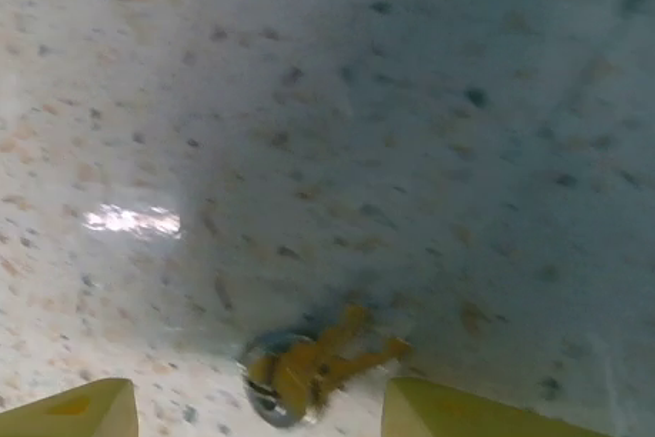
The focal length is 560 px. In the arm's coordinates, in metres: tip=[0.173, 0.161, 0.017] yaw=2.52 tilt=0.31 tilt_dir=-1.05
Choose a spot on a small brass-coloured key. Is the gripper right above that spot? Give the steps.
Small brass-coloured key: pixel (317, 362)
Going straight down, the gripper lands at: (269, 382)
Error right in the picture ≈ 0.009 m
Error up in the picture ≈ 0.005 m
Picture right, in the arm's axes = (cos(yaw), sin(yaw)) = (cos(2.52), sin(2.52)) = (-0.813, 0.582)
Picture up, in the arm's axes = (-sin(yaw), cos(yaw)) = (-0.582, -0.813)
Move = error right · picture right + error up · picture up = 0.009 · (-0.813, 0.582) + 0.005 · (-0.582, -0.813) = (-0.010, 0.001) m
Target = tip + move = (0.173, 0.161) + (-0.010, 0.001) = (0.163, 0.162) m
Length of the move = √((-0.010)² + 0.001²) = 0.010 m
Lined up (within 0.02 m)? 0.010 < 0.02, so yes
